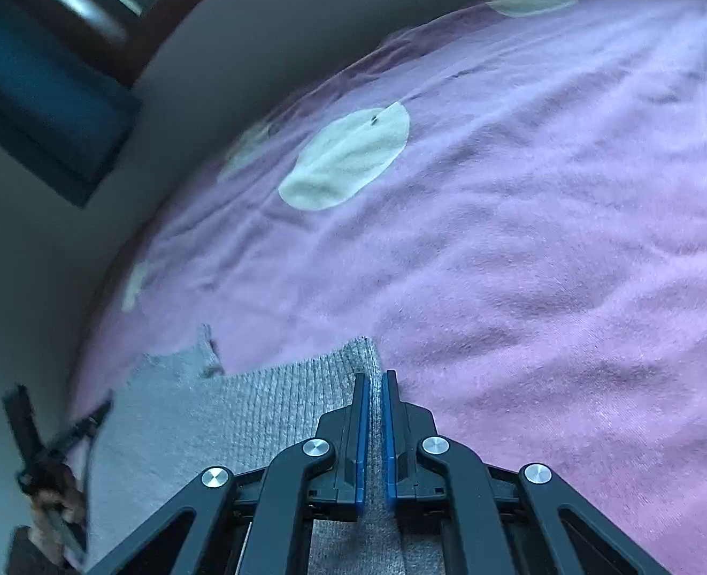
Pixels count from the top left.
> What's the camera depth reading for point column 630, row 376? No need to be exact.
7cm.
> the depth at point column 380, row 559? No need to be exact.
8cm.
> In this picture, how far from the camera is point column 546, row 151? No need to be exact.
12cm.
> Looking at this photo, what's the depth of point column 324, row 341? No need to be exact.
14cm.
> Point column 139, row 137: less than 40cm from camera? (yes/no)
No.
> Along the viewing direction, how far away is point column 160, row 492? No need to be exact.
16cm.
> What depth does the camera see point column 339, row 537 at? No need to be exact.
9cm.
> Report the point-to-point distance between point column 160, row 492 and point column 380, row 559. No need to be exact.
17cm.
